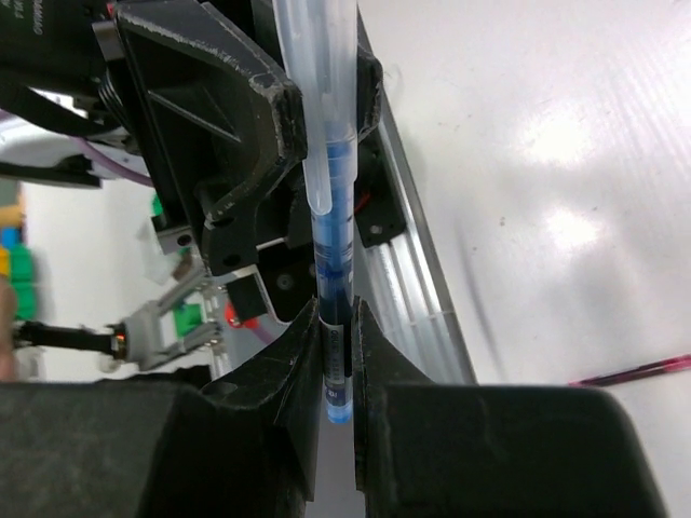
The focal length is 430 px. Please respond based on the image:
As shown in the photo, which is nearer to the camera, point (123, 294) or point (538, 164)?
point (538, 164)

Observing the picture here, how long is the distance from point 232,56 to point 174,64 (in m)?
0.049

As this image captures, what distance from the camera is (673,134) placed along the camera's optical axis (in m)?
0.317

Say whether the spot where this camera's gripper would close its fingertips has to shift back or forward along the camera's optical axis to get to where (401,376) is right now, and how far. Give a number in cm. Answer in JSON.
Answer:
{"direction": "back", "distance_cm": 6.8}

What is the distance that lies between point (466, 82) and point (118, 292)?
79.96 inches

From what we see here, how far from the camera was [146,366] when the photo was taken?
103.5cm

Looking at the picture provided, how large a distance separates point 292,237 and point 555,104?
0.315m

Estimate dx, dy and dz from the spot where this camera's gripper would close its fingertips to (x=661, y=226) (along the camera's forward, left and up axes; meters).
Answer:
(0.174, -0.243, 0.042)

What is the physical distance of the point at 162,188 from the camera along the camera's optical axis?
0.549 ft

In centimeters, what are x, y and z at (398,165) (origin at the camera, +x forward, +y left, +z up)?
(51.0, -5.5, 11.0)

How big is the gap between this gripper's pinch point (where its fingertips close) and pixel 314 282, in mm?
78

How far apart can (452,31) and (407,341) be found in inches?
13.76

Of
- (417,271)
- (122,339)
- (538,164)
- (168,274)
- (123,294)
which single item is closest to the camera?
(538,164)

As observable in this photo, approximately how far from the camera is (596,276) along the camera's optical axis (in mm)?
356

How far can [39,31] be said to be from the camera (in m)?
0.166

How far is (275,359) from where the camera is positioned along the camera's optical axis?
9.1 cm

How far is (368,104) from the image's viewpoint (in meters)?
0.082

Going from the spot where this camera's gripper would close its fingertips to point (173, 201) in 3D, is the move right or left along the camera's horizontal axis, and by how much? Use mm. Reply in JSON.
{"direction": "left", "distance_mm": 66}

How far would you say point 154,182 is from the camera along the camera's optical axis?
167 millimetres

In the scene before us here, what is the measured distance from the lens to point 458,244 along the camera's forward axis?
454 millimetres

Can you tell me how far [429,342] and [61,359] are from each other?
1.737 m

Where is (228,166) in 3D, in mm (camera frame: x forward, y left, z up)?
(131, 39, 28)

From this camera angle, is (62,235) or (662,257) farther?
(62,235)

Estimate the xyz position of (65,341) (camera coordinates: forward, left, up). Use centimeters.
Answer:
(99.7, 68.5, -20.2)

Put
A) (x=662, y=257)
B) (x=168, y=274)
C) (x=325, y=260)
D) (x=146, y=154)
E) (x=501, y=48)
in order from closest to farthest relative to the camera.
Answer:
1. (x=325, y=260)
2. (x=146, y=154)
3. (x=662, y=257)
4. (x=501, y=48)
5. (x=168, y=274)

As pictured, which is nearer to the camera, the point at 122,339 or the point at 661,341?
the point at 661,341

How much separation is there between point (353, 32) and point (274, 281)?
16.1cm
